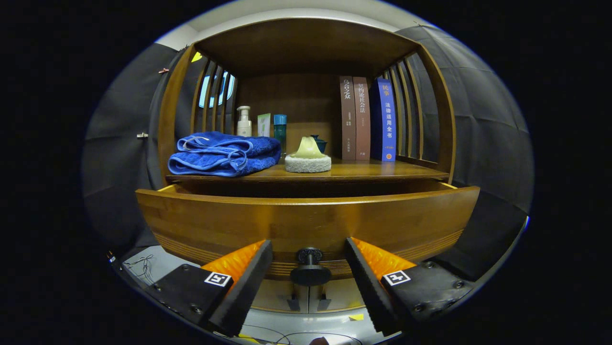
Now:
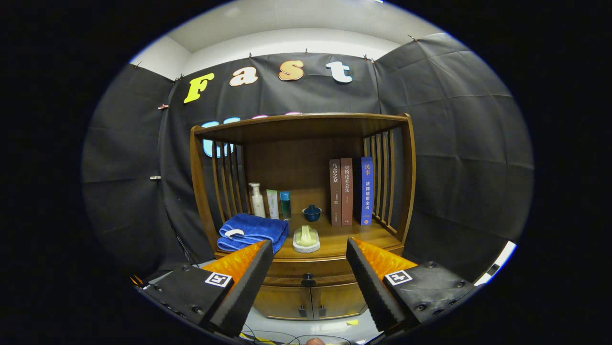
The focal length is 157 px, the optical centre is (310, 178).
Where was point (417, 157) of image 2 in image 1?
[430, 116]
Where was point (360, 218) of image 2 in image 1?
[380, 150]
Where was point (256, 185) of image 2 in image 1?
[245, 107]
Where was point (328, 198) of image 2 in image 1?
[334, 136]
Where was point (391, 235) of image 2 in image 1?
[427, 167]
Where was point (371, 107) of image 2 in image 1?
hidden
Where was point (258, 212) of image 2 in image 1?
hidden
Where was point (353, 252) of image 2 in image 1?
on the gripper
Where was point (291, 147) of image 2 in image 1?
[293, 78]
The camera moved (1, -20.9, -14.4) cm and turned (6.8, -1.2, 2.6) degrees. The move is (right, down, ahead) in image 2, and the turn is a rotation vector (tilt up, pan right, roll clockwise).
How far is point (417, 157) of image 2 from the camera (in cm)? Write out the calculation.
Same point in image 1: (430, 116)
Lens distortion: too large to triangulate
Depth by eye: about 79.4 cm
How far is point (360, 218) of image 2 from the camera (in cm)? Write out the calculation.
Same point in image 1: (380, 150)
Lens distortion: too large to triangulate
Depth by eye: about 52.7 cm
